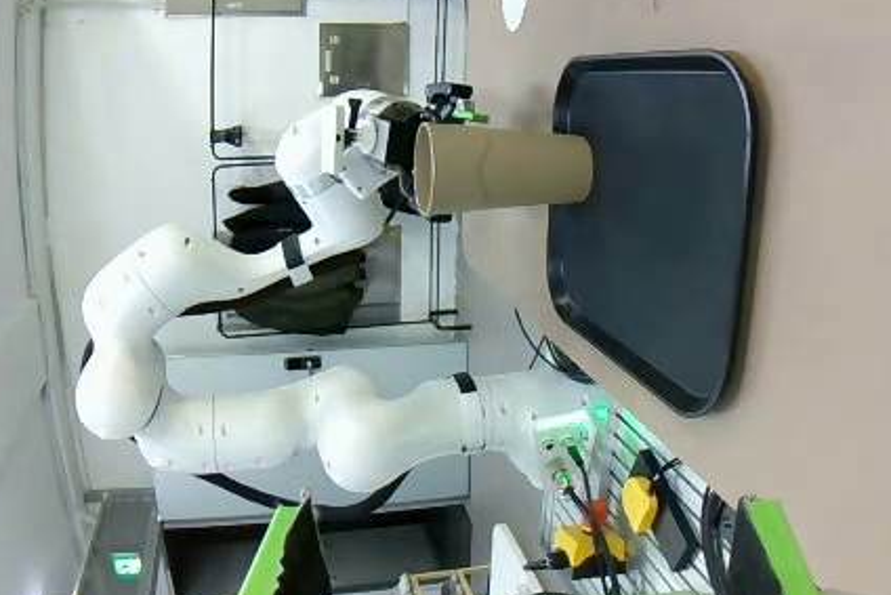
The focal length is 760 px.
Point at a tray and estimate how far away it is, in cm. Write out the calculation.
Position in the image: (646, 257)
Edges: (644, 383), (660, 54)
Apparent size = √((660 − 644)² + (383 − 54)²) = 329 px
Real size ≈ 26.3 cm
Depth = focal length × real size / apparent size = 760 × 26.3 / 329 = 60.8 cm
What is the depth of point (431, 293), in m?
4.641
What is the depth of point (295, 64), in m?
4.042
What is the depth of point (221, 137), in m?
3.963
